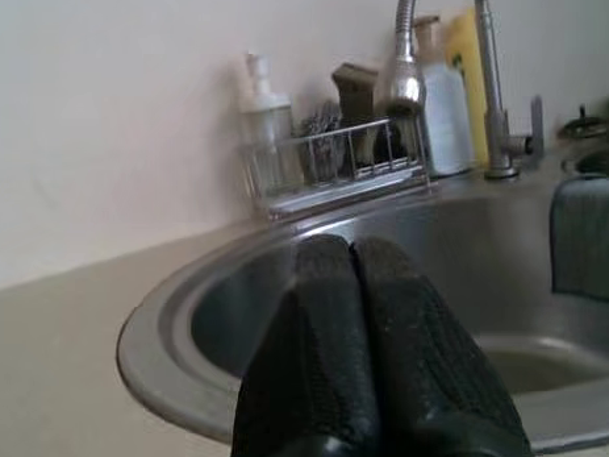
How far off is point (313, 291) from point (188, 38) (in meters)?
0.57

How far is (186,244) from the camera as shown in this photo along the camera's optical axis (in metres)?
0.59

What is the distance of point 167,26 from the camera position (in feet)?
1.88

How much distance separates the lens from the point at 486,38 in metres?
0.57

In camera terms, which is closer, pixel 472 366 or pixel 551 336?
pixel 472 366

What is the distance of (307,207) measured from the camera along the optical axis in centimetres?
58.3

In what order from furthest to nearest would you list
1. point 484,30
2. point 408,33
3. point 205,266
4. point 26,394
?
point 484,30
point 205,266
point 408,33
point 26,394

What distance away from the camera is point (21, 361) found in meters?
0.36

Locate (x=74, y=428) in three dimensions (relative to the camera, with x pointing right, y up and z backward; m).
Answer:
(-0.111, -0.097, -0.266)

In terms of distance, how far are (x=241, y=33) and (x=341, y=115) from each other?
0.484ft

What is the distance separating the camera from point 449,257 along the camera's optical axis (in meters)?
0.57

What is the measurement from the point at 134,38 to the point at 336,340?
0.57 metres

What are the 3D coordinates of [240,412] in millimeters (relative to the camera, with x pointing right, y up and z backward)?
(-8, -23, -70)

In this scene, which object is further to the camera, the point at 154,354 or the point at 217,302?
the point at 217,302

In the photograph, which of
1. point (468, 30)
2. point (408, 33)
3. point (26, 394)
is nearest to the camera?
point (26, 394)

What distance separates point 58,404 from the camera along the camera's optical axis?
293mm

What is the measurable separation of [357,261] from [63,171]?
549 millimetres

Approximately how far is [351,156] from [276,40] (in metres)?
0.16

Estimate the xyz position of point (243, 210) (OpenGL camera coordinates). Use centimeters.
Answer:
(-7.1, 2.2, -63.1)

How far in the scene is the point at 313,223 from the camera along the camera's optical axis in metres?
0.57

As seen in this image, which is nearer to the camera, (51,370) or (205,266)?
(51,370)

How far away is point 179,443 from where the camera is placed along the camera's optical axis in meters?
0.23

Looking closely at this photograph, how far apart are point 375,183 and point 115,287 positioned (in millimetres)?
293
